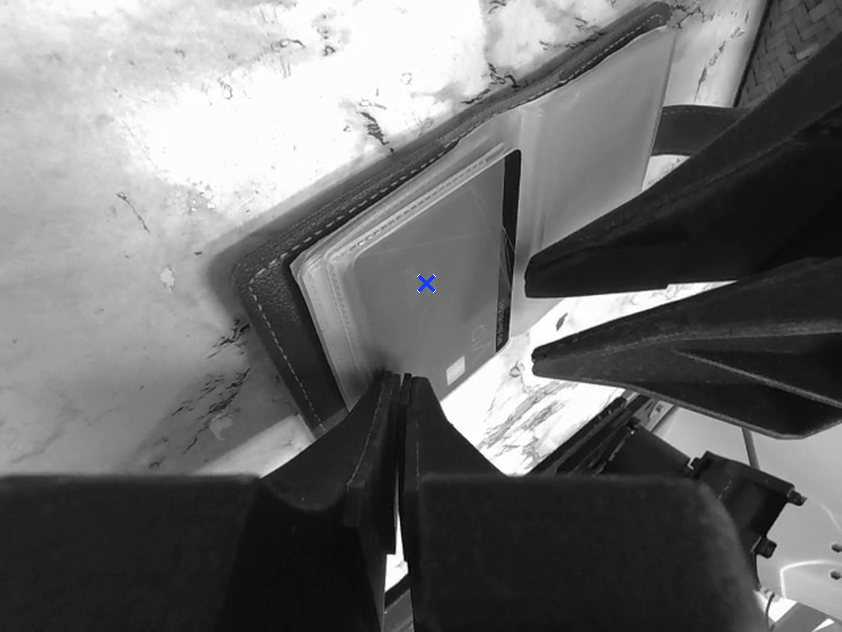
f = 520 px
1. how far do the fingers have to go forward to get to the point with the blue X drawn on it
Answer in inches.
0.7 inches
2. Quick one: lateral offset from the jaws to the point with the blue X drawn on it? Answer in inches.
0.3 inches to the right
